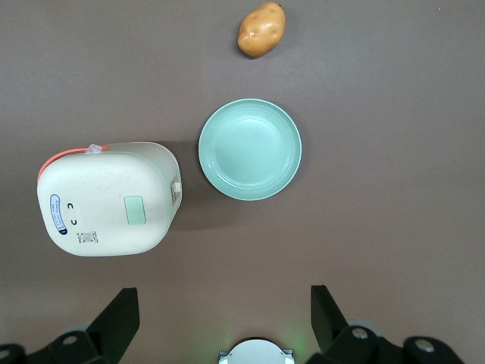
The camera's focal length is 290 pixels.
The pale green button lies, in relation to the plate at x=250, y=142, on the left side of it in the image.
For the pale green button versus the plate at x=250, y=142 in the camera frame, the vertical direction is down.
